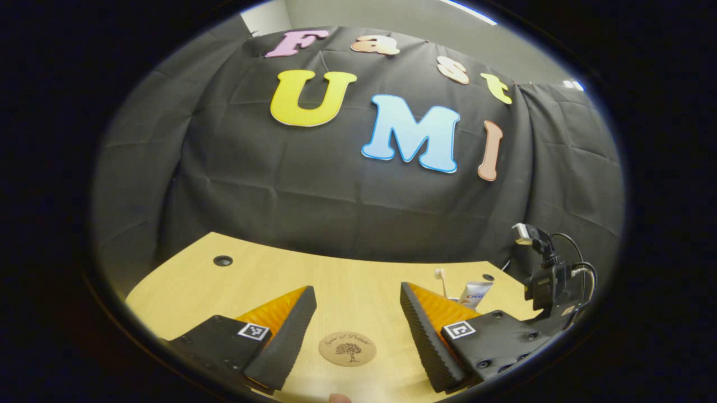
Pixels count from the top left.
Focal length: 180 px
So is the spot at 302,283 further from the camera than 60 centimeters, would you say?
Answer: No
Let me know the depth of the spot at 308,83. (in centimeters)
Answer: 62.2 centimeters
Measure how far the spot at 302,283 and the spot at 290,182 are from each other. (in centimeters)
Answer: 46.0 centimeters
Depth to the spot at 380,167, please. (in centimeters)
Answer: 72.0 centimeters
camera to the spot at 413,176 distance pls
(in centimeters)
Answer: 73.4 centimeters
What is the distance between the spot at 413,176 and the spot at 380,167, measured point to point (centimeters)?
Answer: 14.9 centimeters
